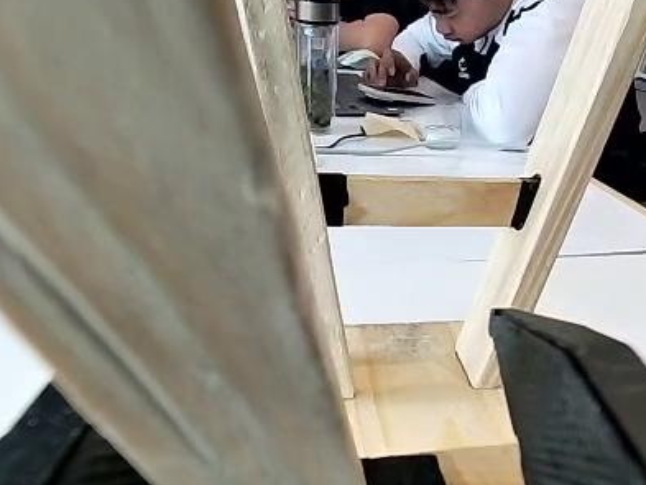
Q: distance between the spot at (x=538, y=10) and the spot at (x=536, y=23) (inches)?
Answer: 1.1 in
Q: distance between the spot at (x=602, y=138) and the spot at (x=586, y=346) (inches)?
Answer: 7.8 in
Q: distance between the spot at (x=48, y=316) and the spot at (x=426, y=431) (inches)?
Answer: 10.7 in
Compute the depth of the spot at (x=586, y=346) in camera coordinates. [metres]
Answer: 0.068 m
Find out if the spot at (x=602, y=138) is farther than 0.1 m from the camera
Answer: yes
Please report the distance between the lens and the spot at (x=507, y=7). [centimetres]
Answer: 92.0 cm
